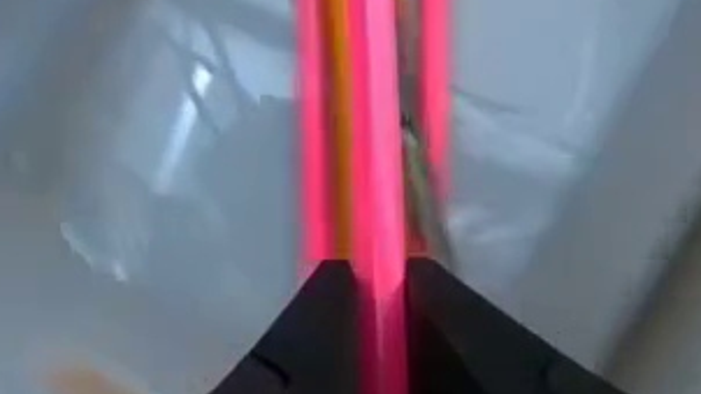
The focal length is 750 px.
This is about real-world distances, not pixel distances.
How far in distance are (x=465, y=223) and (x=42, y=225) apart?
115 millimetres

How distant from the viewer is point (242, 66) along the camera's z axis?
7.78 inches

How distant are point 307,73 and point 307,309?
4.66 inches

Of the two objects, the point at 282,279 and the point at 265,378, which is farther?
the point at 282,279

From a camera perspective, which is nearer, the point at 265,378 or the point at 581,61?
the point at 265,378

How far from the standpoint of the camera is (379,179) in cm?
9.7

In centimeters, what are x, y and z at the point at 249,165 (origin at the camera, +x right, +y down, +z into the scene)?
(-2.7, -0.8, 19.9)

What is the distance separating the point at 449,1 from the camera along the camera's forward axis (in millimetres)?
198

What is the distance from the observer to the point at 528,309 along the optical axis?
194 mm

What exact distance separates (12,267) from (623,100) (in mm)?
171

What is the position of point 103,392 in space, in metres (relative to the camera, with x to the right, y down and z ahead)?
(-0.069, 0.054, 0.207)

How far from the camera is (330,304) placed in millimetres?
88

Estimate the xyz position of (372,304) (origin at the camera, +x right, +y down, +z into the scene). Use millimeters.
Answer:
(2, 13, 93)

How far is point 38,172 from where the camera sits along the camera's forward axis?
0.658ft

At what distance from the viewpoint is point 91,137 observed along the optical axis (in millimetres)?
198

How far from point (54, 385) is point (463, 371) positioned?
166 mm

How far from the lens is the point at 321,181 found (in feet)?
0.637

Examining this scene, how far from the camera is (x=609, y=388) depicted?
0.070m

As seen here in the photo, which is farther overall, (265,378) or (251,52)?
(251,52)

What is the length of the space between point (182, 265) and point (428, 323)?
130 millimetres

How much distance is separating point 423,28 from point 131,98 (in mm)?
80
